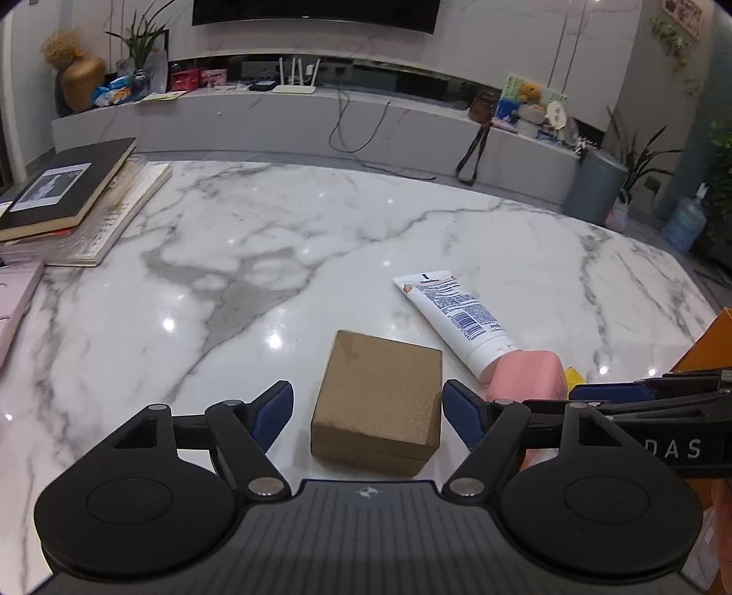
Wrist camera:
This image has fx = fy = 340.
Say the depth of pixel <514, 327>. Answer in a sentence.
Pixel <514, 327> has a depth from the camera of 10.9 in.
How much distance separates the camera from pixel <207, 292>? Answer in a sentence.
The camera depth at pixel <207, 292> is 10.0 in.
depth of pixel <102, 431>
Answer in a sentence.
From the viewpoint of this photo, pixel <102, 431> is 6.1 in away.
In this image, which is closer: pixel <423, 265> or pixel <121, 454>? Answer in a sentence.
Of pixel <423, 265> and pixel <121, 454>, the lower depth value goes to pixel <121, 454>.
